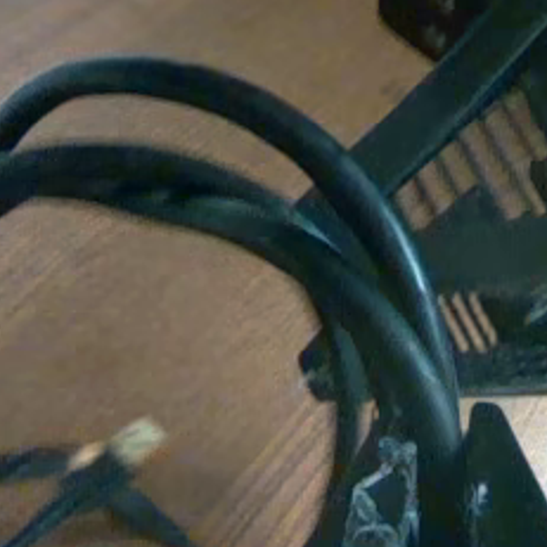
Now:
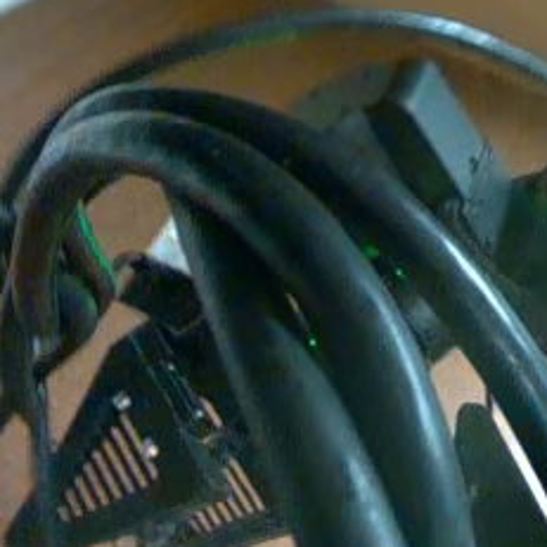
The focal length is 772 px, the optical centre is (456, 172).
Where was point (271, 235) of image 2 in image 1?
on the gripper
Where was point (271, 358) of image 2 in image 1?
on the gripper
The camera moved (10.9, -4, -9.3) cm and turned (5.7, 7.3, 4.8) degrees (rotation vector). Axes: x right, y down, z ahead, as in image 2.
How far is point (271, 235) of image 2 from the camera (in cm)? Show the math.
Match in image 1: it moves with the camera, so can't triangulate
Depth ≈ 7.0 cm
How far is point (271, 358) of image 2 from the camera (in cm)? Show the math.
Match in image 1: it moves with the camera, so can't triangulate
Depth ≈ 6.6 cm
